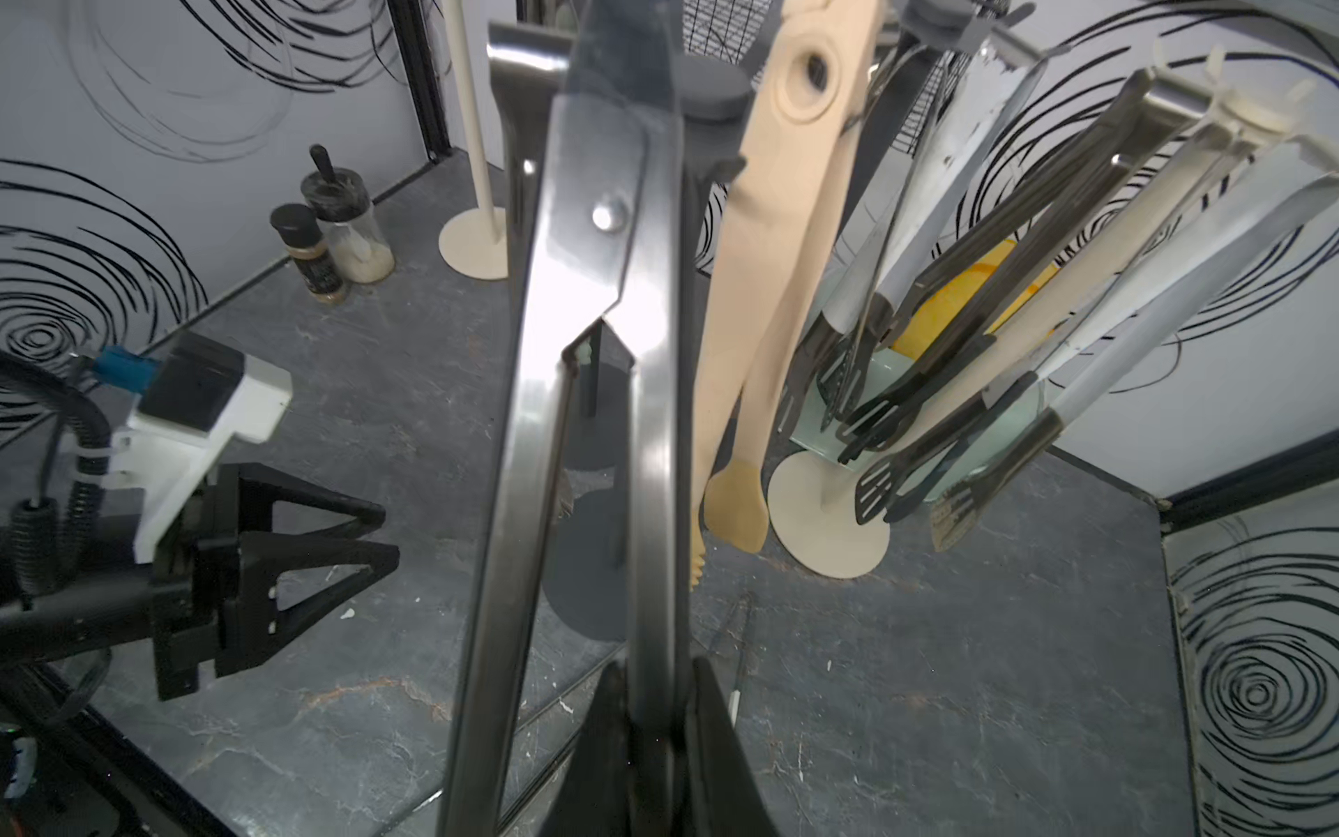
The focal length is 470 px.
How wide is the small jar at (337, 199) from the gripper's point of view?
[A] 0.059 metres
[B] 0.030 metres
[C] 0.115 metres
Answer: [A] 0.059 metres
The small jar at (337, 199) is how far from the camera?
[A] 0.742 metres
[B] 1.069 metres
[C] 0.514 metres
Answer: [C] 0.514 metres
